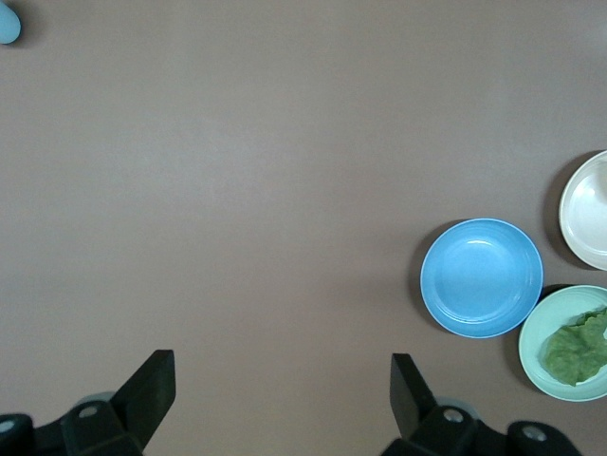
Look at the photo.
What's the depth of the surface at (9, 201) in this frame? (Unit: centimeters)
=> 62.9
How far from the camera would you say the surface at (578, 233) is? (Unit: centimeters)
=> 59.8
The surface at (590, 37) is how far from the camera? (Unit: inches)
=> 22.6
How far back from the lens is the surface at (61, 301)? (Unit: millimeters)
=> 645
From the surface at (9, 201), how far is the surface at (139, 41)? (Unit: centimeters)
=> 35.6
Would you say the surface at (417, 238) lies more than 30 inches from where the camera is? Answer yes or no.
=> no
